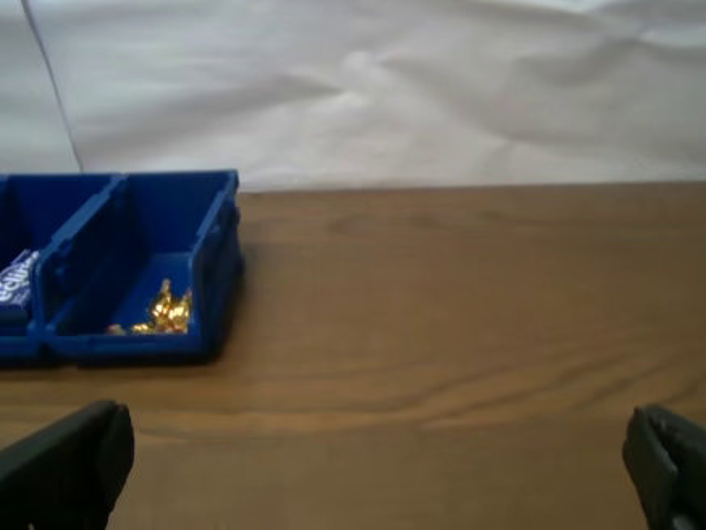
Which is nearer to the fingertips of the gripper, the gold candies seen at [160, 312] or the tray seen at [130, 344]?
1: the gold candies
2: the tray
2
